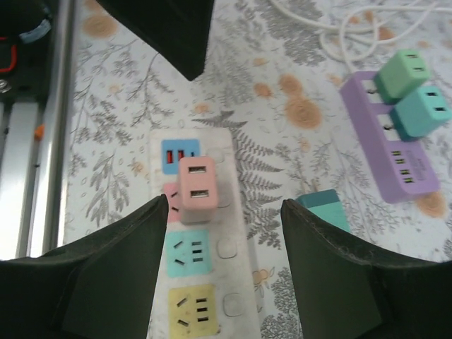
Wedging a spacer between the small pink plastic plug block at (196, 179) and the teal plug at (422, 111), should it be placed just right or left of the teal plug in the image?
left

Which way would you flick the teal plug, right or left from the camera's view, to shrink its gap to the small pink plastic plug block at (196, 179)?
left

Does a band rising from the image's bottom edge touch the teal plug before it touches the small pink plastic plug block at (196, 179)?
no

